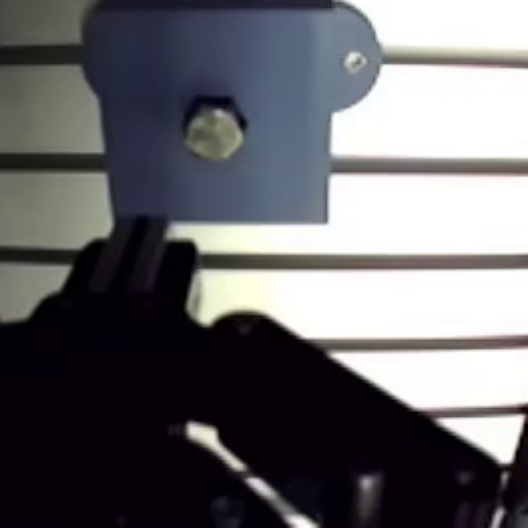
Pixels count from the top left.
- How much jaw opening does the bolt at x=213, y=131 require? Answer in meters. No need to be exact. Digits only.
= 0.02
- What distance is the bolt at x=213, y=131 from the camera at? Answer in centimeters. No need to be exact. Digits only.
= 24
